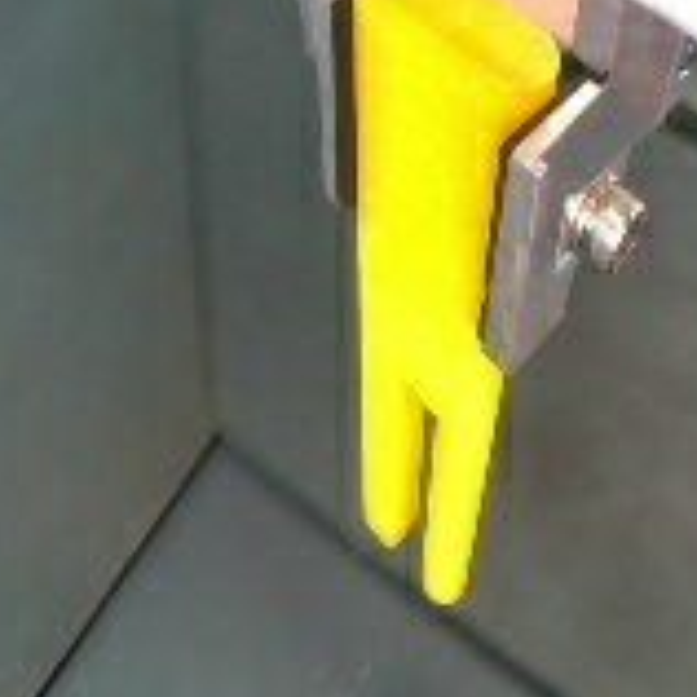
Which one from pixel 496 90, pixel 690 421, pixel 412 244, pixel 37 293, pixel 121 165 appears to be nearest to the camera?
pixel 496 90

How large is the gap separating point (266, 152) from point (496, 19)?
0.907ft

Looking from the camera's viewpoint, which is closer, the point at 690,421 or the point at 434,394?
the point at 434,394

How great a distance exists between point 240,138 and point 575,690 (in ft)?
0.914

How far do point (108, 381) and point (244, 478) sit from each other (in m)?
0.085

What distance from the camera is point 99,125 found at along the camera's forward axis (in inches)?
14.99

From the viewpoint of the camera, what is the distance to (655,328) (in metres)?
0.297

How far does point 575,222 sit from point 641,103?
17 millimetres

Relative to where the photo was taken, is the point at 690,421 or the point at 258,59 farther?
the point at 258,59

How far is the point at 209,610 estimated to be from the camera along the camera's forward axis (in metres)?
0.366

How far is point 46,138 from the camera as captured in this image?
36.5 cm

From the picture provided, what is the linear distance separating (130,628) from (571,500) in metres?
0.231

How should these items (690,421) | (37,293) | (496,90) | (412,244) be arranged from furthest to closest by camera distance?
(37,293) → (690,421) → (412,244) → (496,90)

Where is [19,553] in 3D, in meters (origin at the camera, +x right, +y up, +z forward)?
(-0.161, -0.076, 0.345)

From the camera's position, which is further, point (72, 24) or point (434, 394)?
point (72, 24)

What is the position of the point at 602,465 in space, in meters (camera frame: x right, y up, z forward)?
(0.116, -0.040, 0.308)

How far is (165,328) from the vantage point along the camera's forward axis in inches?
15.53

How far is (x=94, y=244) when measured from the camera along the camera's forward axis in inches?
14.77

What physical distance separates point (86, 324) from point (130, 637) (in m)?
0.125

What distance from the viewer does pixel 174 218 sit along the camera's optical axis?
1.318ft

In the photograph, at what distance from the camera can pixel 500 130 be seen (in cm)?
11.5

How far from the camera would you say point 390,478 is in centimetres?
20.4

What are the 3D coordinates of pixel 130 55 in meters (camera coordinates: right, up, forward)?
(-0.120, 0.121, 0.393)
